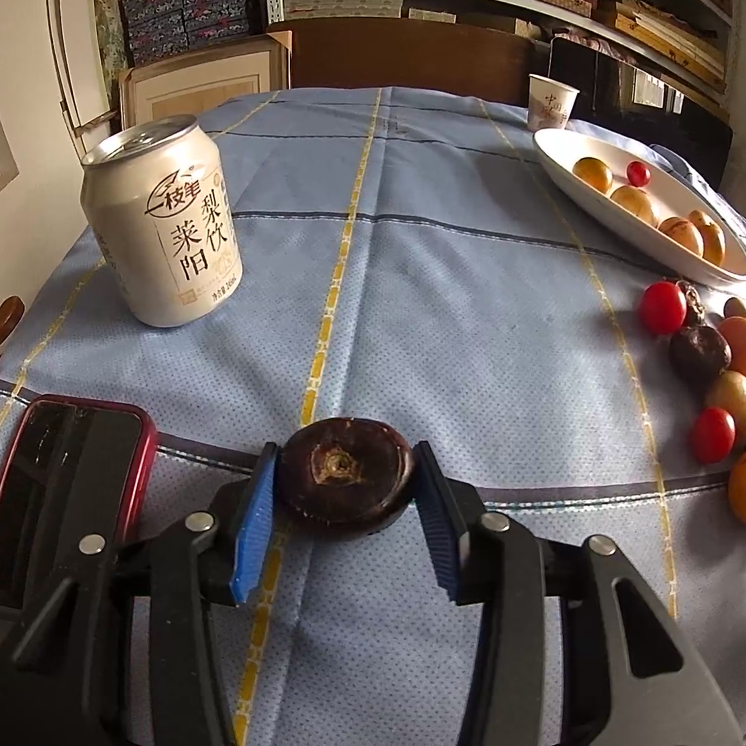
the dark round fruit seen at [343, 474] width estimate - 40 mm.
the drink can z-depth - 117 mm.
